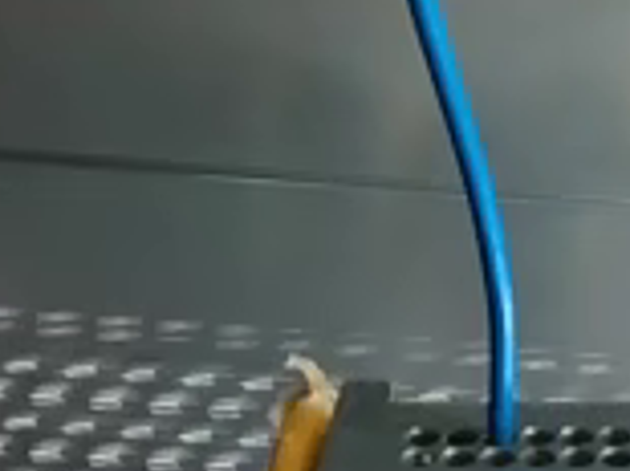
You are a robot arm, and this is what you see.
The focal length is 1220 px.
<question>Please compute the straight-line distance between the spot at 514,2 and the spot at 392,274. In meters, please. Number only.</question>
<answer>0.096</answer>
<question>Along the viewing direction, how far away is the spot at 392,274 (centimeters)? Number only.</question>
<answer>40.1</answer>
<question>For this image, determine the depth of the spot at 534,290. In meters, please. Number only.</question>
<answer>0.392</answer>
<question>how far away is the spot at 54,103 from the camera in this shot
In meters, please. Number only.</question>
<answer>0.414</answer>
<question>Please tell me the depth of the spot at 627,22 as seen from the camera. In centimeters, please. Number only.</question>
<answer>37.0</answer>
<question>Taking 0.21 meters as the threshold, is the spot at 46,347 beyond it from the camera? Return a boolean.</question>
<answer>true</answer>
